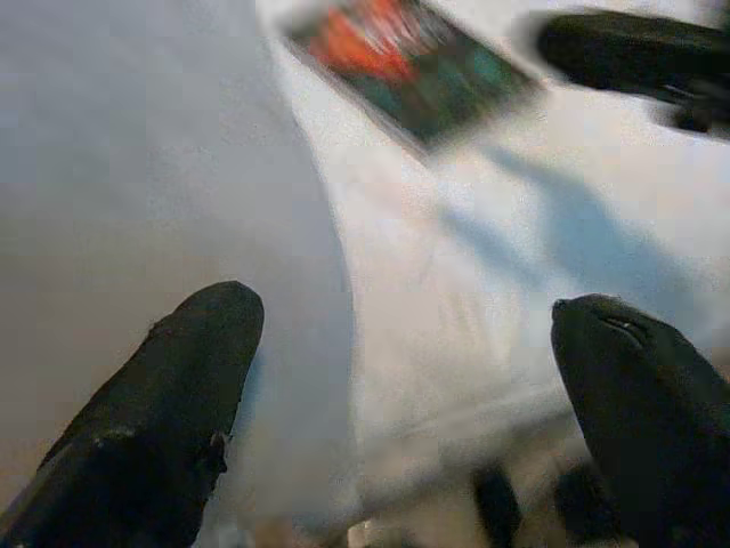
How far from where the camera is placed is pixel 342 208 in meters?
0.317

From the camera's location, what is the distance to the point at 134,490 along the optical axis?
61 mm

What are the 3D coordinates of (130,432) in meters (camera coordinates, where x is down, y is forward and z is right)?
(0.019, 0.060, -0.030)

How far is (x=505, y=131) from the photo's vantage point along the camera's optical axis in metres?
0.371

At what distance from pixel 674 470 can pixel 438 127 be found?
1.087 ft

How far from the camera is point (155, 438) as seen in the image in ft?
0.203

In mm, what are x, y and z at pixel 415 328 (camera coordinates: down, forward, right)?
(31, 301, 30)

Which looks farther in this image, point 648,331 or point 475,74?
point 475,74

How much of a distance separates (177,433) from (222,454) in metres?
0.017

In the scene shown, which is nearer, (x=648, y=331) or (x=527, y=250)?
(x=648, y=331)

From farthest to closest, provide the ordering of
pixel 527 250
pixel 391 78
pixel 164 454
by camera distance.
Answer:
1. pixel 391 78
2. pixel 527 250
3. pixel 164 454

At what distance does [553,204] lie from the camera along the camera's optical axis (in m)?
0.348

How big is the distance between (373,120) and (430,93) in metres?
0.058

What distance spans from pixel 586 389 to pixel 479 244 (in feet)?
0.803

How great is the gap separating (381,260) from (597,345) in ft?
0.736

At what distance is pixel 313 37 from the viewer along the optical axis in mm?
399

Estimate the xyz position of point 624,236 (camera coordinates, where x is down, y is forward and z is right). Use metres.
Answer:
(-0.033, 0.354, 0.195)

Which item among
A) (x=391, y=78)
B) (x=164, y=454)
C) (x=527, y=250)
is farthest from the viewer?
(x=391, y=78)

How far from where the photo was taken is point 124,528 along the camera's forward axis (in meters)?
0.060

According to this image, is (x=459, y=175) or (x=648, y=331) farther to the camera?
(x=459, y=175)

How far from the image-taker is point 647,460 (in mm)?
70

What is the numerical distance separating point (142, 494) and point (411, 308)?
247 millimetres

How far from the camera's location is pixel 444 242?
1.052ft
